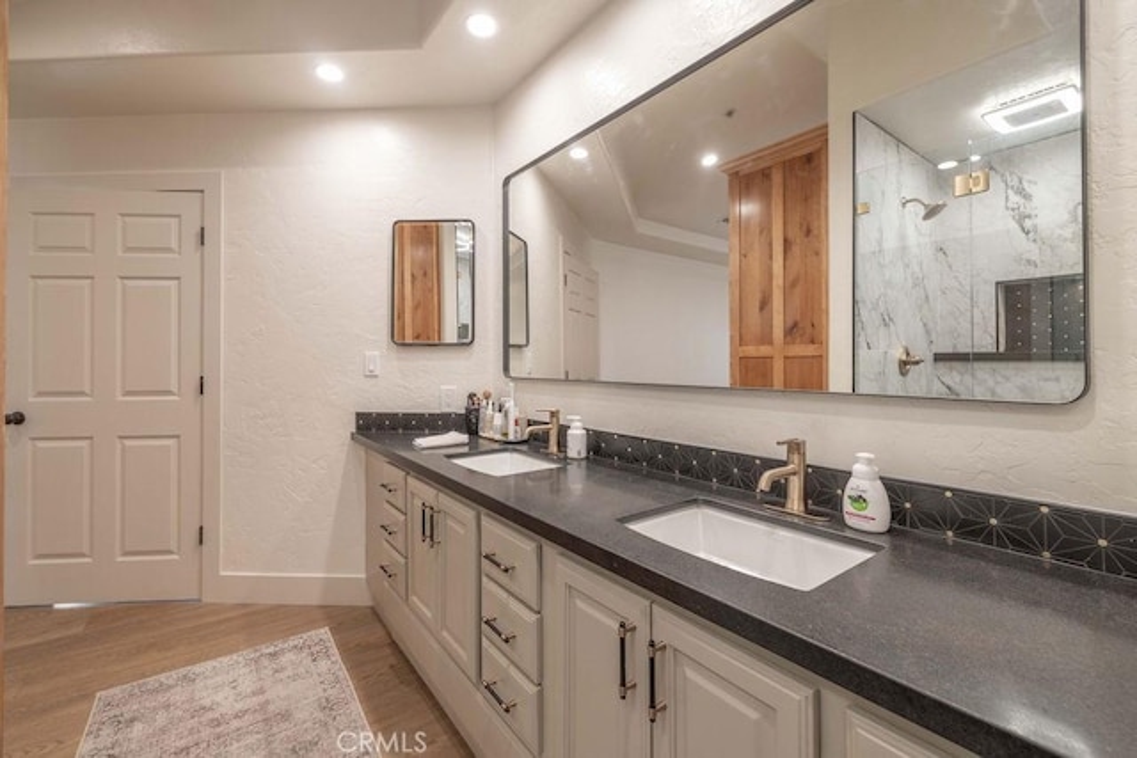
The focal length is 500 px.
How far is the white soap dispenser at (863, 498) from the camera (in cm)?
104.7
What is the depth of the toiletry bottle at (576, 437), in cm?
183.9
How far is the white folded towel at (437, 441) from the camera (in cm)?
211.5
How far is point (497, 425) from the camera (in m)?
2.248
